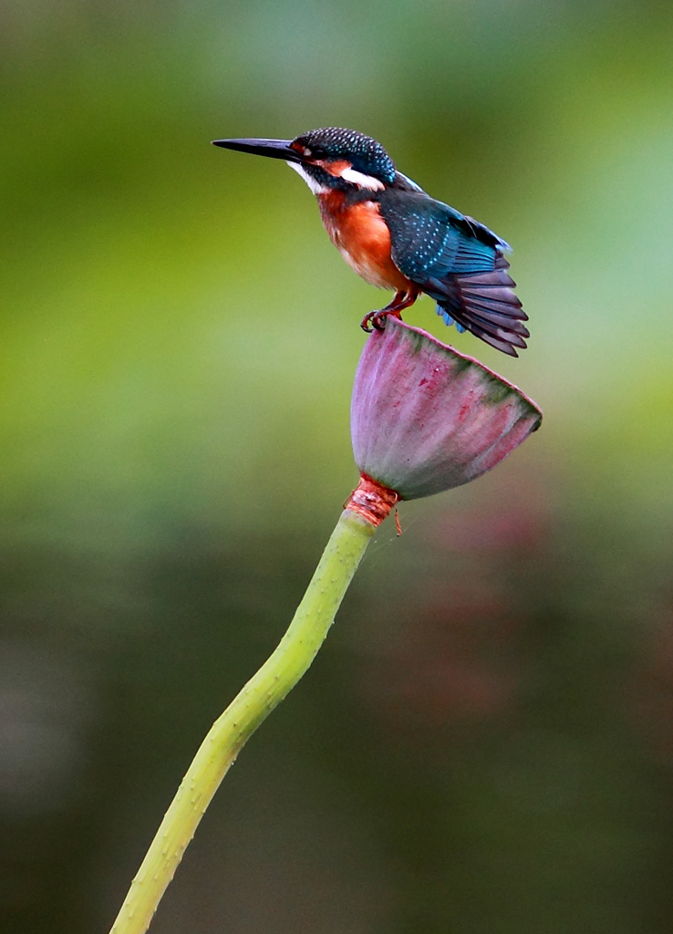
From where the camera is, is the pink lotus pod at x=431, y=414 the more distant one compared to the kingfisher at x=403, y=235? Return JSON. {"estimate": false}
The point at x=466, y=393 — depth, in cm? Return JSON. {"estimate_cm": 57}
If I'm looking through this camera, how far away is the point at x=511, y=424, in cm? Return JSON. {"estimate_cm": 57}
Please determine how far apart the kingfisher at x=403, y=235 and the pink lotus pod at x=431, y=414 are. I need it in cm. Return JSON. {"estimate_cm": 17}
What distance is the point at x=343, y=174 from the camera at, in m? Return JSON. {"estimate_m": 0.74}
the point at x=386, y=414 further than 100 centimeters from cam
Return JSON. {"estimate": false}
